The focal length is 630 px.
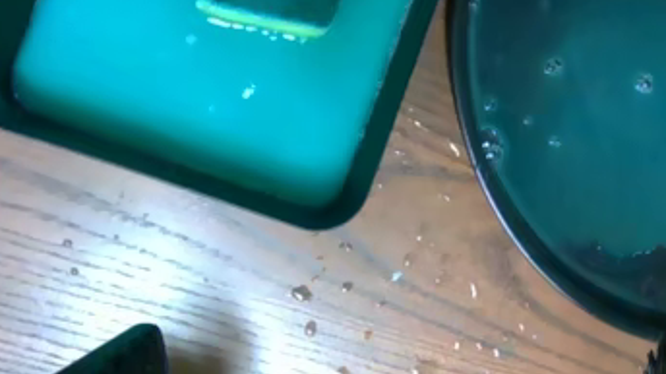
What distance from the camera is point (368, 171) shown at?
33.5cm

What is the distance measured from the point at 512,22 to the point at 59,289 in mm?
279

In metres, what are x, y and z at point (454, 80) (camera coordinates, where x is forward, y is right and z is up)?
(0.338, 0.067, 0.059)

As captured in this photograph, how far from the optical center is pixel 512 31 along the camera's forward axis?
1.130 feet

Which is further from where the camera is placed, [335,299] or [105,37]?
[335,299]

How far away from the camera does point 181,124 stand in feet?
1.09

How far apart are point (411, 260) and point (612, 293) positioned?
12.6 centimetres

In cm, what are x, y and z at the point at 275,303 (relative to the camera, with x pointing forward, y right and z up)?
(35.3, -3.0, -6.2)

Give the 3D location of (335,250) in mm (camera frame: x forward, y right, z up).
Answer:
(353, 3, -35)

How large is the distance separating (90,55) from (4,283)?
0.398 feet

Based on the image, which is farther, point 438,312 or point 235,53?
point 438,312

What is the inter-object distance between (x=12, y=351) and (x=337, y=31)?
9.08 inches

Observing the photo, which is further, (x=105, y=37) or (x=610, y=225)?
(x=610, y=225)

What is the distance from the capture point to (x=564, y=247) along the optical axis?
0.36m

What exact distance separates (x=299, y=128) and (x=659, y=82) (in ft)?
0.72

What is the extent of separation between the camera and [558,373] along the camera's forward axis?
0.38 meters

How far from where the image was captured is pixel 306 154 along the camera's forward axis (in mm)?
340

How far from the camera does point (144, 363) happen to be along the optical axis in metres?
0.09

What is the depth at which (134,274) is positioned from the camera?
34.3 cm

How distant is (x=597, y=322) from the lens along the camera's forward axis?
37.7cm

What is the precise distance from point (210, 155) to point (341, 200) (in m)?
0.07
